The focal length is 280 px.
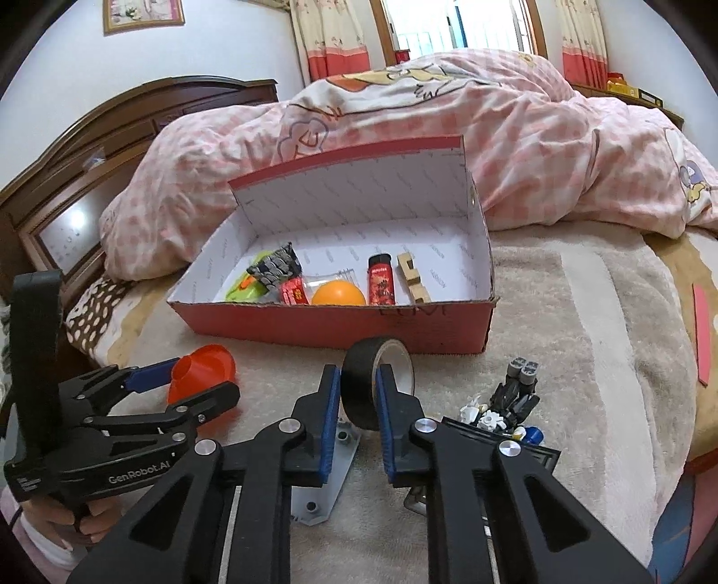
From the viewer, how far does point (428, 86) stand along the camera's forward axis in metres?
0.24

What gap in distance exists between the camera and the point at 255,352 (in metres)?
0.22

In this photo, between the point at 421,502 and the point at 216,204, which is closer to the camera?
the point at 421,502

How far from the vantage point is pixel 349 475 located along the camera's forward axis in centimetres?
13.0

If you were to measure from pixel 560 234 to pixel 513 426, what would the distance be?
245mm

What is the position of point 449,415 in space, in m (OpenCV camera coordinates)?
(0.053, 0.066, 0.145)

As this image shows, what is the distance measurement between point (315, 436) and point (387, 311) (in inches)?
3.59

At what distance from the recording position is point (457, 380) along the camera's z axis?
0.526ft

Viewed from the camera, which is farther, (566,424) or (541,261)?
(541,261)

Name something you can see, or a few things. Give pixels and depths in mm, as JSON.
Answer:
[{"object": "bed", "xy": [560, 314], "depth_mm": 172}, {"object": "red cardboard box", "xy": [332, 325], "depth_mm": 177}]

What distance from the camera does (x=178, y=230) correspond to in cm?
34.7

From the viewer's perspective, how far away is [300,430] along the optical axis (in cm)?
7.6

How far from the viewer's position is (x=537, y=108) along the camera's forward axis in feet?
0.66

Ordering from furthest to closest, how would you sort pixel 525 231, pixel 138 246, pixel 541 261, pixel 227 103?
pixel 227 103 → pixel 138 246 → pixel 525 231 → pixel 541 261

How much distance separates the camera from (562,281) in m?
0.19

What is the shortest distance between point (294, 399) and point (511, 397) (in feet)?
0.45

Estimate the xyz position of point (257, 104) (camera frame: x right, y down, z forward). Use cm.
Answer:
(-69.6, -134.7, 143.5)

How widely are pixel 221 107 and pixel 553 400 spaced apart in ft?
5.98
